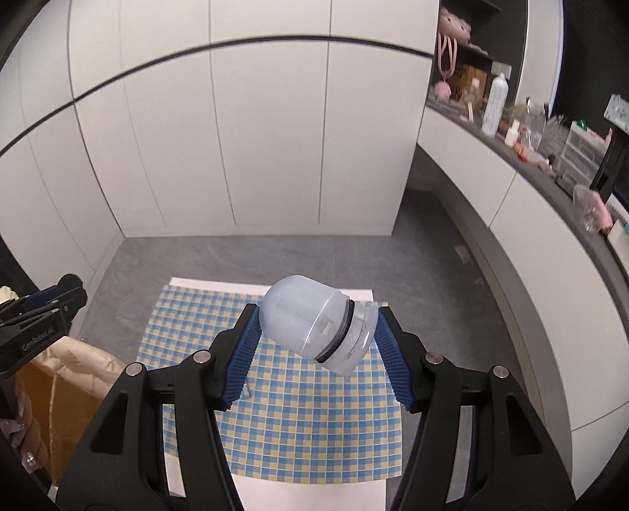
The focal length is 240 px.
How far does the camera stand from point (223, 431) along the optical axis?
344mm

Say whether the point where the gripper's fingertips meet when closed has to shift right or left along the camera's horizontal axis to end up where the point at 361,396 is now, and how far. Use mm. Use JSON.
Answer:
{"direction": "right", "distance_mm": 89}

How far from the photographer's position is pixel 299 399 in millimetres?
407

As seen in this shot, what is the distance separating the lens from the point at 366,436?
0.352 m

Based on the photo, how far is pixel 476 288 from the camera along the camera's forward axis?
45.18 inches

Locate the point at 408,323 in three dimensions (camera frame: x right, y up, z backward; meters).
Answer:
(0.421, -0.336, -1.013)

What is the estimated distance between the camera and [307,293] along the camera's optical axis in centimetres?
10.8

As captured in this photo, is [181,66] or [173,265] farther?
[173,265]

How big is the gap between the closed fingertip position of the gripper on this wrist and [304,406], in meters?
0.377

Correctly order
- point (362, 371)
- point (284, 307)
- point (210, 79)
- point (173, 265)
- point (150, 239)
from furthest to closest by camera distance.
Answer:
point (150, 239) > point (173, 265) > point (210, 79) > point (362, 371) > point (284, 307)

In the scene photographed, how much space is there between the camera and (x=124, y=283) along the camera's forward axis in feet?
3.514

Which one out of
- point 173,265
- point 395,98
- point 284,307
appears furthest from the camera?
point 173,265

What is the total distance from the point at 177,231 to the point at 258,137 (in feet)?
2.598

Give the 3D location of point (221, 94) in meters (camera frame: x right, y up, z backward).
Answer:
(-0.386, 0.638, -0.799)

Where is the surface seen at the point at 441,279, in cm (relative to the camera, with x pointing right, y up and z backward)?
(68.6, -16.3, -119.1)

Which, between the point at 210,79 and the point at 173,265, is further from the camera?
the point at 173,265

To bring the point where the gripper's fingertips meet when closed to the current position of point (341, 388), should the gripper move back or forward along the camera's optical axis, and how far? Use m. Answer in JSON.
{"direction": "forward", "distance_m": 0.295}

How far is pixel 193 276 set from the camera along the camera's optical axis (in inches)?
44.99

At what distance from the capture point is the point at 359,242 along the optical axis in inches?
53.63

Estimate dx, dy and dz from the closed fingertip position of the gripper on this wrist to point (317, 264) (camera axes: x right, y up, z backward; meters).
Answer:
(0.008, -0.039, -1.110)

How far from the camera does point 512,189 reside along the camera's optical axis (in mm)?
453

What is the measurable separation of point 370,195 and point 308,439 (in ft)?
3.611

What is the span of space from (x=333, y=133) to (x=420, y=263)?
2.717ft

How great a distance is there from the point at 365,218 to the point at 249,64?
969 millimetres

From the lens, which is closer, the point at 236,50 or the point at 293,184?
the point at 236,50

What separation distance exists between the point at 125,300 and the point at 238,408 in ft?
3.529

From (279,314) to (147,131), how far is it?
4.069 feet
